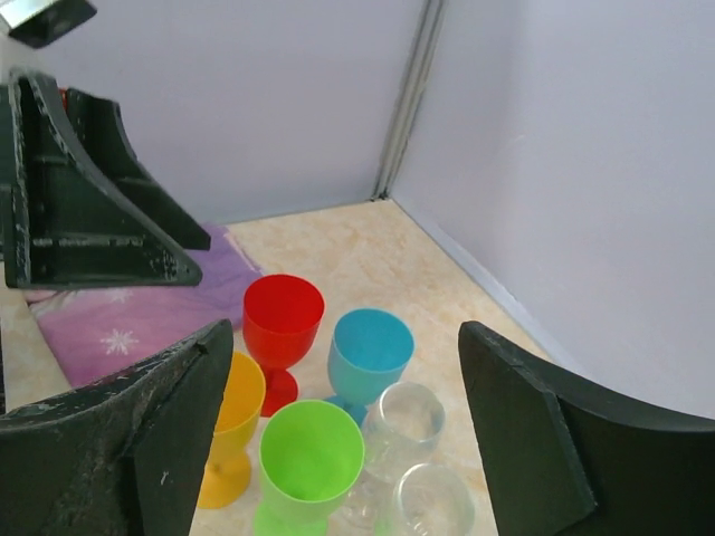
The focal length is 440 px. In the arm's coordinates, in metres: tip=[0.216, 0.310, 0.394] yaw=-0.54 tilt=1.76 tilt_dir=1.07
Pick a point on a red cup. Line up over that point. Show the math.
Red cup: at (284, 306)
Spot straight below the gripper: below the picture
Error right in the picture ~ -0.018 m
Error up in the picture ~ 0.254 m
Picture right, in the arm's axes = (cos(yaw), sin(yaw)) = (cos(-0.54), sin(-0.54)) = (0.858, -0.514)
Picture up, in the arm's axes = (-sin(yaw), cos(yaw)) = (0.514, 0.858)
Move = error right * picture right + error up * picture up = -0.018 * (0.858, -0.514) + 0.254 * (0.514, 0.858) = (0.115, 0.227) m
Goal = tip + move = (0.216, 0.310) + (0.115, 0.227) = (0.331, 0.537) m
Distance to move = sqrt(0.115**2 + 0.227**2) = 0.254 m
Lined up already (within 0.02 m)? 0.254 >= 0.02, so no
